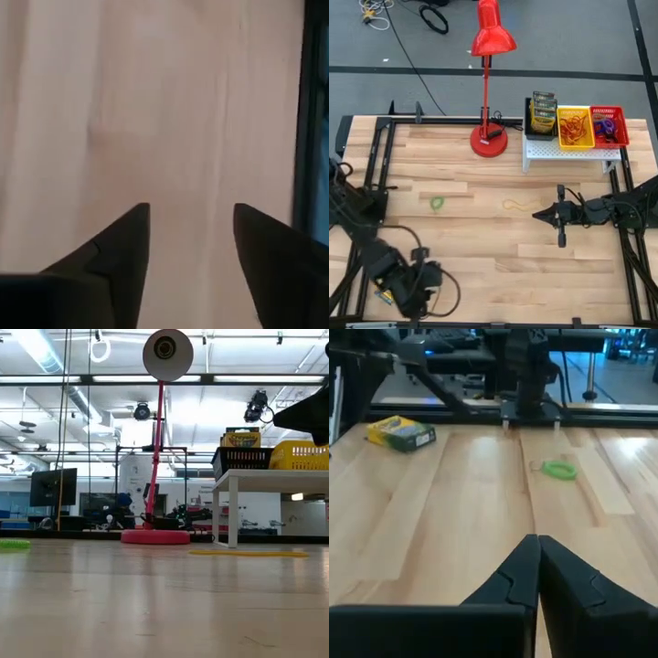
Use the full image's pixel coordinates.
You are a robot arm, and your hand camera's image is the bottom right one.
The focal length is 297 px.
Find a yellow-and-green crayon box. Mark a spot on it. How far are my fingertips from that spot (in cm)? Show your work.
Where the fingertips would meet: at (542, 545), depth ≈ 10.9 cm
Yellow-and-green crayon box: at (400, 432), depth ≈ 50.6 cm
Forward = object depth - fingertip depth = 50.6 - 10.9 = 39.7 cm
Right of the fingertips ≈ -20.4 cm
Down from the fingertips ≈ -12.6 cm
Straight-line distance = √(forward² + right² + down²) = √(39.7² + (-20.4)² + (-12.6)²) = 46.4 cm
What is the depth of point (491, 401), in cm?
72.5
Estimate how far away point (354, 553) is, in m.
0.304
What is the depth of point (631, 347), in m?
5.267
